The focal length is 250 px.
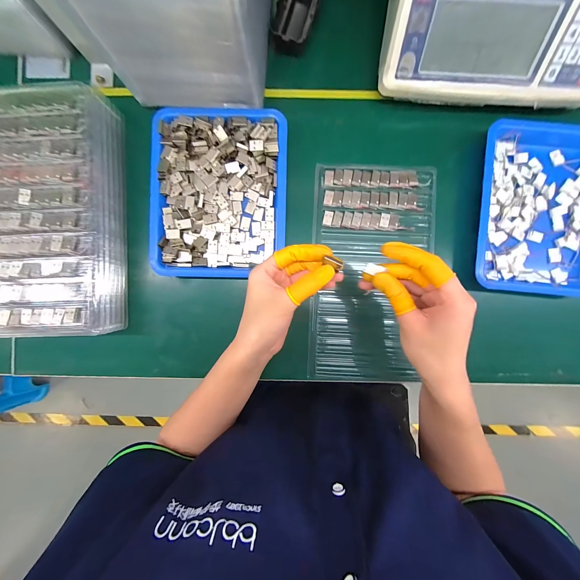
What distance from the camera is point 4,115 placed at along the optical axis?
28.6 centimetres

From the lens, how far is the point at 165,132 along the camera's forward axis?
1.039 feet

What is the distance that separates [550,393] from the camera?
1.492 metres

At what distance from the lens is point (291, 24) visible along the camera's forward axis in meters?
0.336

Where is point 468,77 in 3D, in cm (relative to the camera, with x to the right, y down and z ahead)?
(21.7, -25.8, 29.9)

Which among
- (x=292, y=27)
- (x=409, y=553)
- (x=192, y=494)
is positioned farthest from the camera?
(x=292, y=27)

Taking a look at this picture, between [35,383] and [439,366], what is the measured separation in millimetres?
1541

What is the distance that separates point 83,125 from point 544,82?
1.811 feet

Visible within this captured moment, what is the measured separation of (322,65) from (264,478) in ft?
1.656

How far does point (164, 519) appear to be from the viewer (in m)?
0.185

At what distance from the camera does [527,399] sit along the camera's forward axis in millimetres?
1594

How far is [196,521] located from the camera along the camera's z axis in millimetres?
181

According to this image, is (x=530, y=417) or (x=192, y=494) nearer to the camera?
(x=192, y=494)

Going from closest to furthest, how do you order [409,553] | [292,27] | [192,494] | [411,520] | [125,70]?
[409,553] → [411,520] → [192,494] → [125,70] → [292,27]

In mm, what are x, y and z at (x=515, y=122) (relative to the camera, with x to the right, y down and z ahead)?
(291, -216, 318)

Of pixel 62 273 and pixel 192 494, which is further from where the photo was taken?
pixel 62 273

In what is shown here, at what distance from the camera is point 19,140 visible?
286mm

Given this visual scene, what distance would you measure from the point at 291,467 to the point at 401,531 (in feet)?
0.293

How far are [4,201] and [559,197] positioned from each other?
0.697m

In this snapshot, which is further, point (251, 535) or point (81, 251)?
point (81, 251)

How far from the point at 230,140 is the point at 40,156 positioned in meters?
0.218

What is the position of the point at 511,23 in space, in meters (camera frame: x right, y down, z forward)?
(0.246, -0.297, 0.274)

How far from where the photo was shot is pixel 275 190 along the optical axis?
325mm
